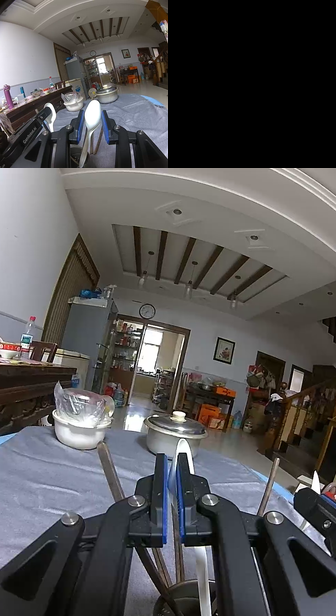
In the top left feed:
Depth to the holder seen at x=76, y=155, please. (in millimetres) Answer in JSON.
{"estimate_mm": 142}
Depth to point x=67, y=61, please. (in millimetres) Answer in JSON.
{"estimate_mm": 3303}
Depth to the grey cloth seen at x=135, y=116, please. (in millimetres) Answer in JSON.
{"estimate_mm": 321}
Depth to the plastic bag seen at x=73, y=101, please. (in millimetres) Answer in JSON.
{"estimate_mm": 632}
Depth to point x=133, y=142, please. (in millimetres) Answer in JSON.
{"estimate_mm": 53}
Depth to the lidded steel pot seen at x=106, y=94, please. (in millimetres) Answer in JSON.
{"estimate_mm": 607}
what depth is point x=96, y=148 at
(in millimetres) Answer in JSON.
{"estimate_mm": 213}
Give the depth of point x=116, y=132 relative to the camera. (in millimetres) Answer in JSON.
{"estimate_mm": 65}
